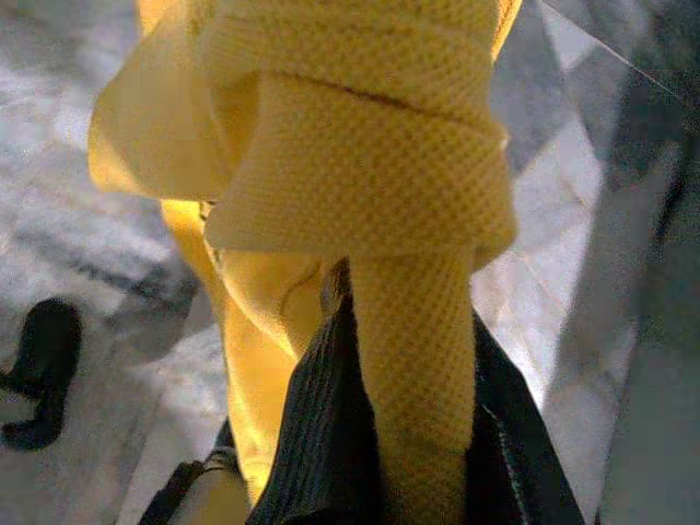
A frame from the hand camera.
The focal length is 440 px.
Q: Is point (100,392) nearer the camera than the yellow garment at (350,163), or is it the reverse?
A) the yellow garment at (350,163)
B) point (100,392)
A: A) the yellow garment at (350,163)
